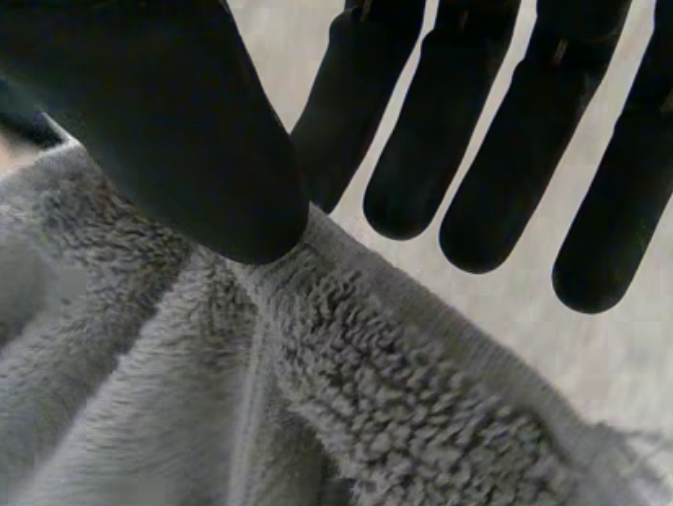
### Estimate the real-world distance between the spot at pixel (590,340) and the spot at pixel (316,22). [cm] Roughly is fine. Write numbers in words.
fifty-one centimetres

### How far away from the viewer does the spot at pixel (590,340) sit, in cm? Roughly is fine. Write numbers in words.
fifty-eight centimetres

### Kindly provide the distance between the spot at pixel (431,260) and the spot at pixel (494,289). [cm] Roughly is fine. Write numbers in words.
eight centimetres

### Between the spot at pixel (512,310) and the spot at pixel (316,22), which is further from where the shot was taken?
the spot at pixel (316,22)

